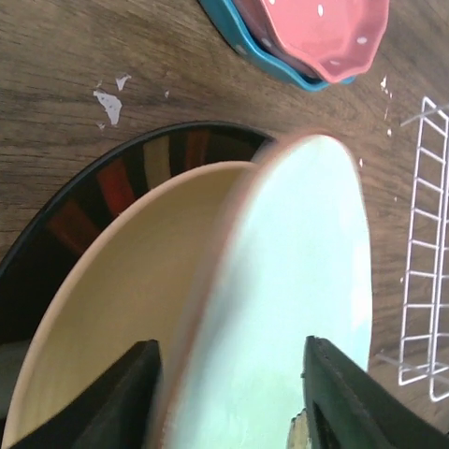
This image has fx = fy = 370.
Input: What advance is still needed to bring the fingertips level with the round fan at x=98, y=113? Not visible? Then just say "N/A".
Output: N/A
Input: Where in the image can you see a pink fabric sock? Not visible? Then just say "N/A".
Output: N/A
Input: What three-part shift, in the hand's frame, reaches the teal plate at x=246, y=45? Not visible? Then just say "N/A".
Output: right 0.7cm, then up 7.8cm, then forward 14.6cm
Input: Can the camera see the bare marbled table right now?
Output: no
